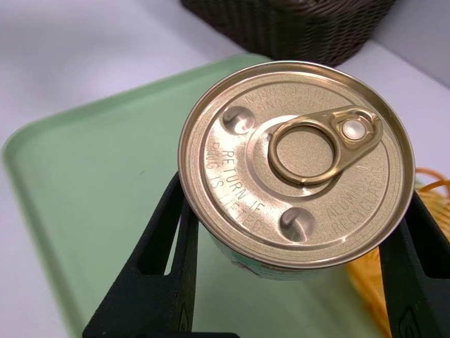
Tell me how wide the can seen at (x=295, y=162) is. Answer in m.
0.067 meters.
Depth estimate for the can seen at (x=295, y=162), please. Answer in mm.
95 millimeters.
